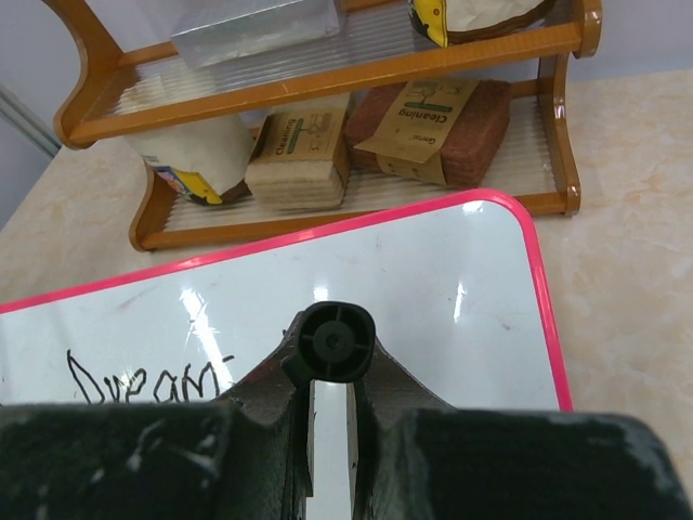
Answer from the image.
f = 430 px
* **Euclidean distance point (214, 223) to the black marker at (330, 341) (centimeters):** 47
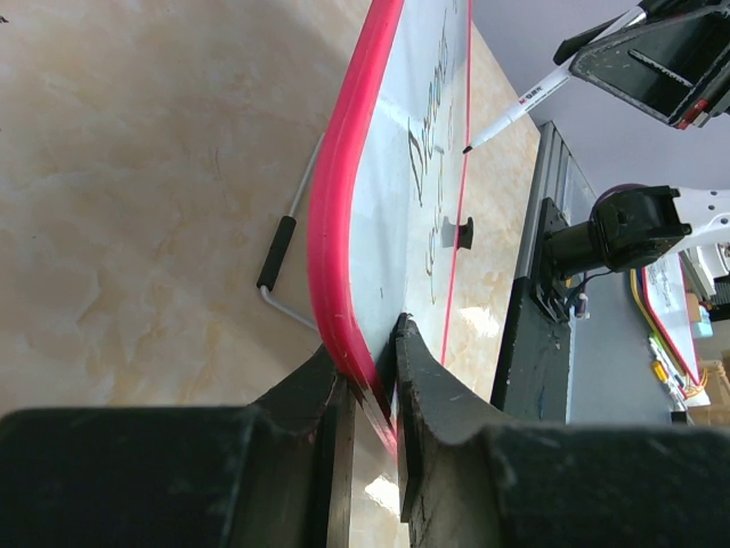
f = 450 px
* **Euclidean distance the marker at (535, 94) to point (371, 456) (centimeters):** 25
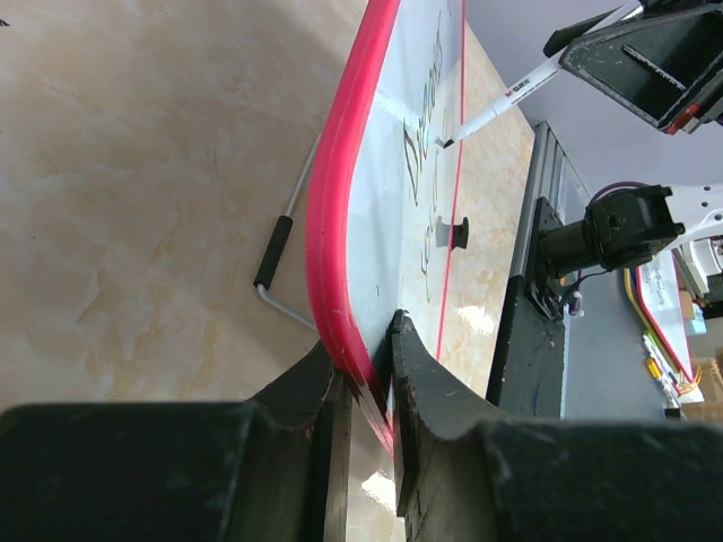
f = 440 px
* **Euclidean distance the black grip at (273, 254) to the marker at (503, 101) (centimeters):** 17
